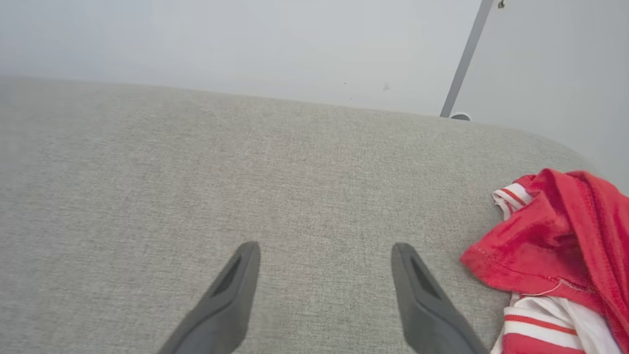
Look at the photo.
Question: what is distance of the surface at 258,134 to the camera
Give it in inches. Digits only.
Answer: 11.9

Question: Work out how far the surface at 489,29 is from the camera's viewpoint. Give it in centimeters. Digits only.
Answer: 51.1

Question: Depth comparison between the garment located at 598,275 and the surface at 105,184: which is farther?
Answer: surface at 105,184

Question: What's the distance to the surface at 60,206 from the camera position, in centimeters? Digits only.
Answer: 21.3

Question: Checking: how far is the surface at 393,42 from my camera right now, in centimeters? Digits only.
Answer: 50.1

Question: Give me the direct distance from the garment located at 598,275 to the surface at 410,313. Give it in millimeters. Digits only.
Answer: 161

